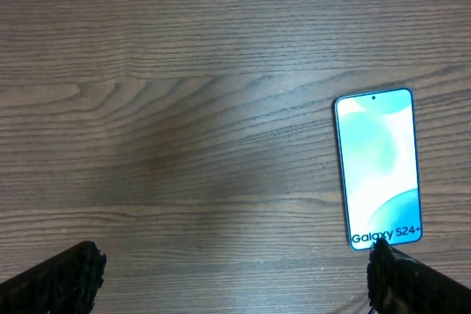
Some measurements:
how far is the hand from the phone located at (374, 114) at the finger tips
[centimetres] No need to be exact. Distance is 23 cm.
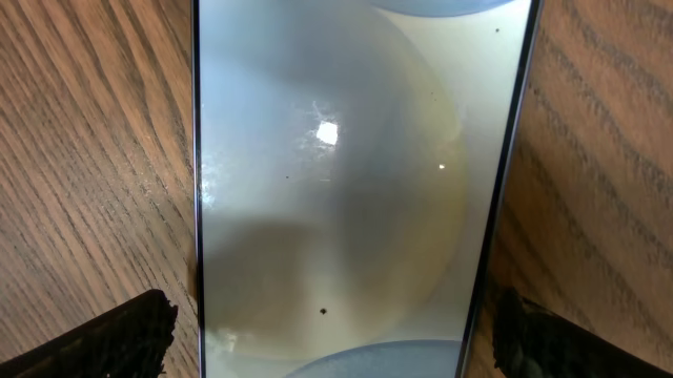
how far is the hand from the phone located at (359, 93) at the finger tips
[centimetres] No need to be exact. Distance is 6 cm.
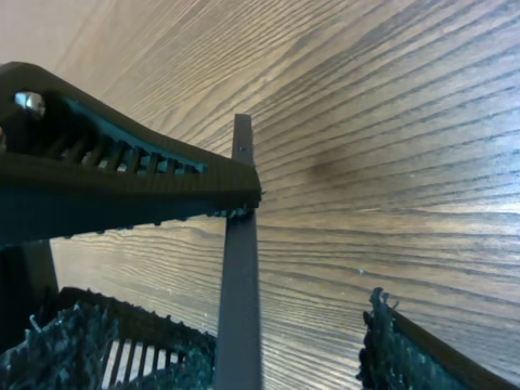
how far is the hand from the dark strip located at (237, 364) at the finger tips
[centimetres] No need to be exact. Distance is 4 cm.
